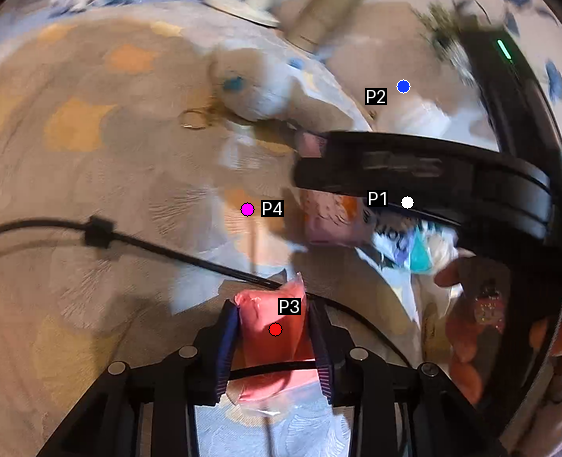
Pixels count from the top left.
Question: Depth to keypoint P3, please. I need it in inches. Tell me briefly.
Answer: Approximately 4.1 inches.

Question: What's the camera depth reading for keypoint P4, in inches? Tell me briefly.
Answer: Looks like 6.0 inches.

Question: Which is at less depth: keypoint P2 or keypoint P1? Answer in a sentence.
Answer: Keypoint P1 is in front.

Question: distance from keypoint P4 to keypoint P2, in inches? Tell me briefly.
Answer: About 14.9 inches, straight-line.

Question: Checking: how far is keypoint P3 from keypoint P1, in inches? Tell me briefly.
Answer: Around 3.1 inches.

